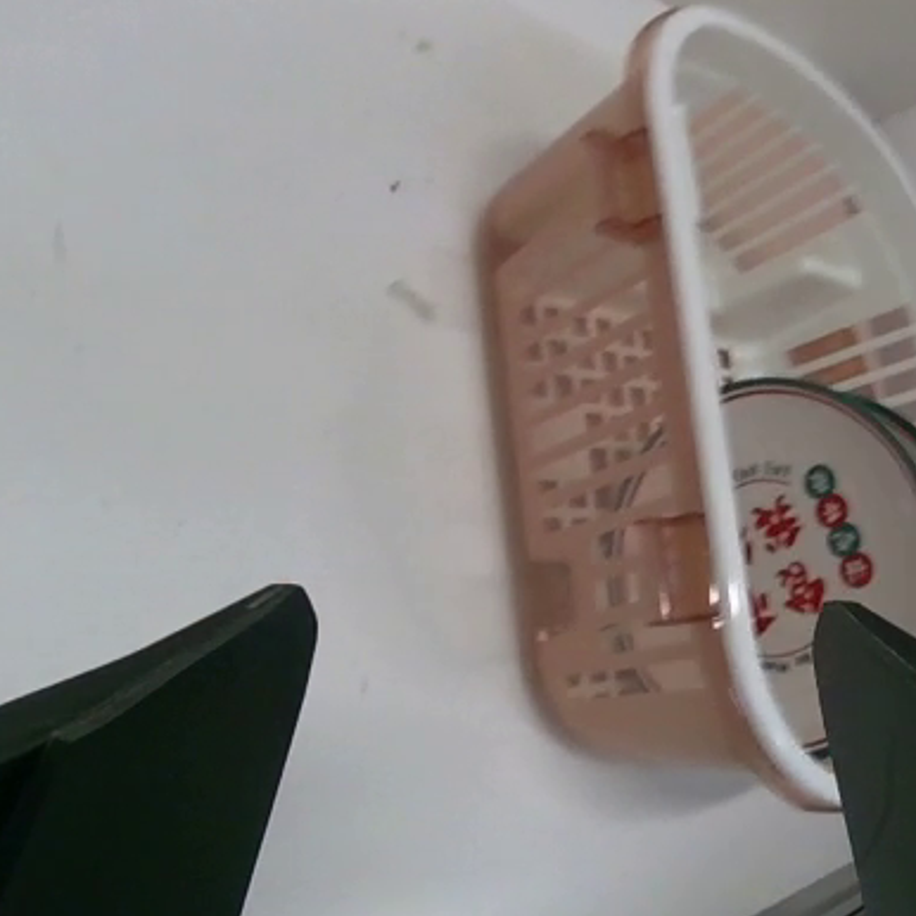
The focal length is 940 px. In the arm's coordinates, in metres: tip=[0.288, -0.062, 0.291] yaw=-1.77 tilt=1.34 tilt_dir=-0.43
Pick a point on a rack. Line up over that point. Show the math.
Rack: pixel (596, 475)
Going straight down, the gripper lands at: (38, 741)
Gap right in the picture ~ 0.194 m
Gap up in the picture ~ 0.138 m
Picture right, in the arm's axes = (cos(yaw), sin(yaw)) = (cos(-1.77), sin(-1.77)) = (-0.198, -0.980)
Picture up, in the arm's axes = (-sin(yaw), cos(yaw)) = (0.980, -0.198)
Move = gap right * picture right + gap up * picture up = 0.194 * (-0.198, -0.980) + 0.138 * (0.980, -0.198) = (0.097, -0.217) m
New position = tip + move = (0.288, -0.062) + (0.097, -0.217) = (0.385, -0.279) m
Length of the move = sqrt(0.097**2 + (-0.217)**2) = 0.238 m
Lined up to begin with (within 0.02 m)? 0.238 >= 0.02, so no
